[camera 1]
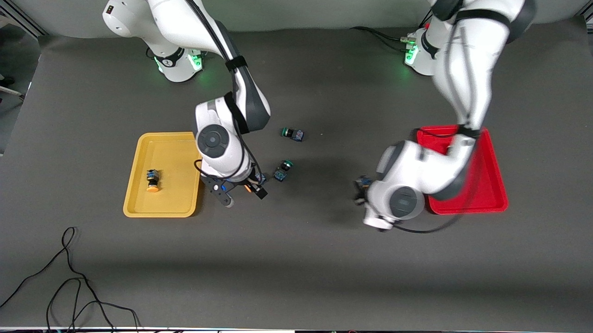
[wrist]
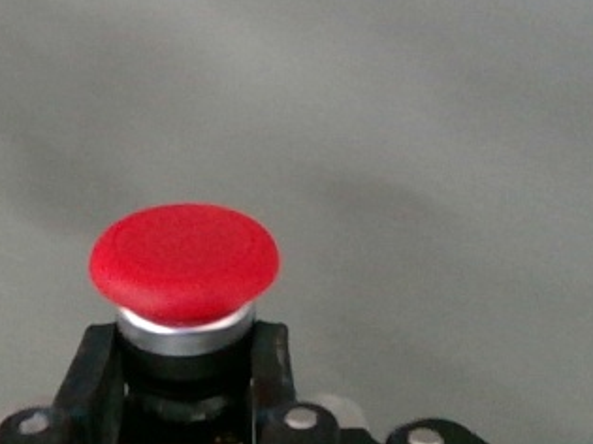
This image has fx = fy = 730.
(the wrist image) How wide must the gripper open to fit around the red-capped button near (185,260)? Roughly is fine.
4 centimetres
